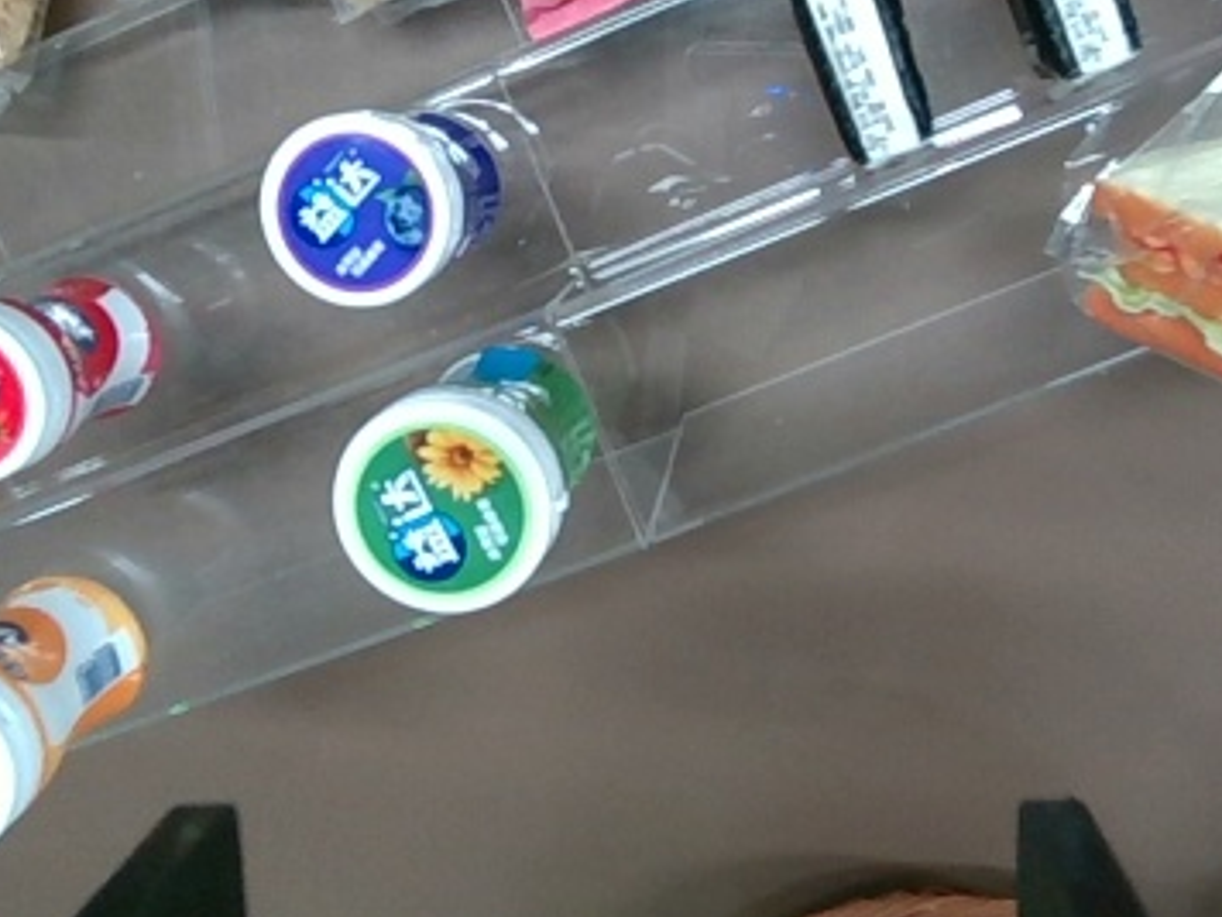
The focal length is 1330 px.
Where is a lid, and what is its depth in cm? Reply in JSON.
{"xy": [362, 207], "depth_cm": 37.1}
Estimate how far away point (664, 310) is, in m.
0.544
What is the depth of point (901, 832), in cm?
58.3
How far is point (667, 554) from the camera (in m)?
0.565
